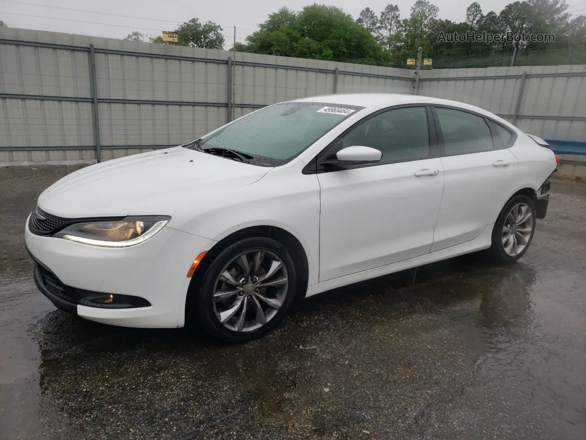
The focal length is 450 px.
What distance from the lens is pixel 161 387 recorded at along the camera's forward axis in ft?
8.12

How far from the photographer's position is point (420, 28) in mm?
63250

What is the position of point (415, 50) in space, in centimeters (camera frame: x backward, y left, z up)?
(-5628, -1536, 2122)

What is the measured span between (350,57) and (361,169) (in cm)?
5385

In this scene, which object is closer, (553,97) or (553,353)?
(553,353)

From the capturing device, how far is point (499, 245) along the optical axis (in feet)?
14.4

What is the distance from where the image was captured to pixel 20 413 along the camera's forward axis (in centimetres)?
222

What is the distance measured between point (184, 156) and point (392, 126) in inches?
64.8

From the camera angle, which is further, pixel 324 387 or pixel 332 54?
pixel 332 54

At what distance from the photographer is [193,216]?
2.54m

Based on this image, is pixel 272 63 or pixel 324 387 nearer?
pixel 324 387

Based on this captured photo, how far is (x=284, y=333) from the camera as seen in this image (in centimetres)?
310

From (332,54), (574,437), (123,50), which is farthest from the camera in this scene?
(332,54)

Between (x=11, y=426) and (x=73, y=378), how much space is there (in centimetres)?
41

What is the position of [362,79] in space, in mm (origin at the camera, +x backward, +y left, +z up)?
(-12703, -1964, 3987)

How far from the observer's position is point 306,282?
122 inches

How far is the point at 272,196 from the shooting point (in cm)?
282

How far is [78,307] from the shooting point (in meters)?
2.52

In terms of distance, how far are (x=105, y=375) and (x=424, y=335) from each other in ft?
6.86

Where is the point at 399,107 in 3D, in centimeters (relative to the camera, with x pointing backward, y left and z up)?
(-363, -86, 91)

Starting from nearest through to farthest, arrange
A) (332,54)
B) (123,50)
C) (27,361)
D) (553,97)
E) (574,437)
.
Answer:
(574,437)
(27,361)
(123,50)
(553,97)
(332,54)

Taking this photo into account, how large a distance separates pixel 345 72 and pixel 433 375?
10.7m

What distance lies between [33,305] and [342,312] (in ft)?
7.59
